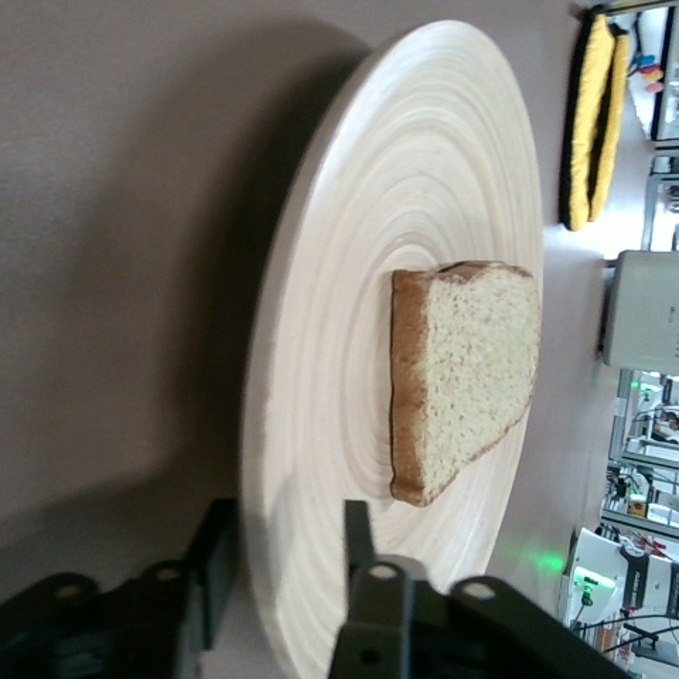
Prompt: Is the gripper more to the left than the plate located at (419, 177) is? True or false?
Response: True.

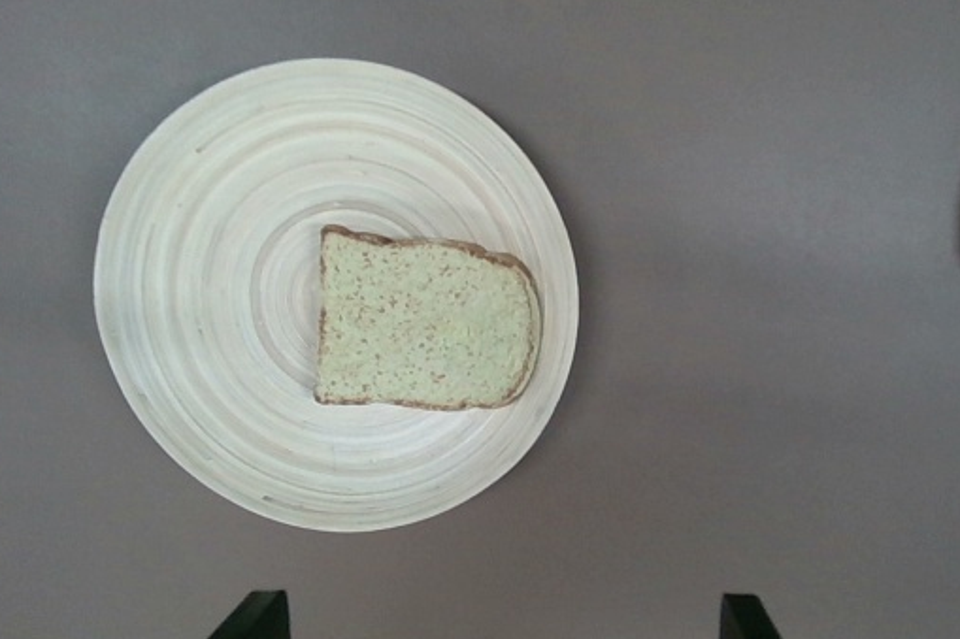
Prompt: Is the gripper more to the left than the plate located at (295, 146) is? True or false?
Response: False.

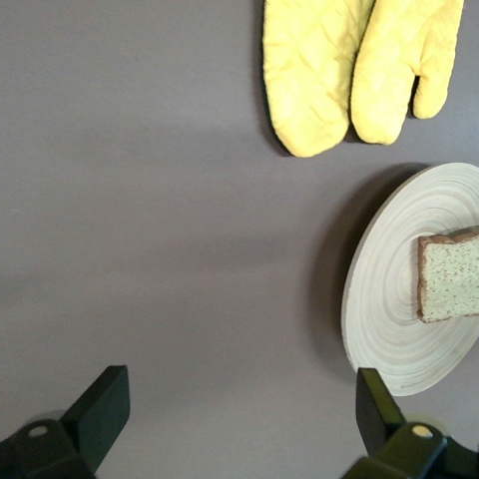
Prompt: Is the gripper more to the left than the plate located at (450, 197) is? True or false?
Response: True.

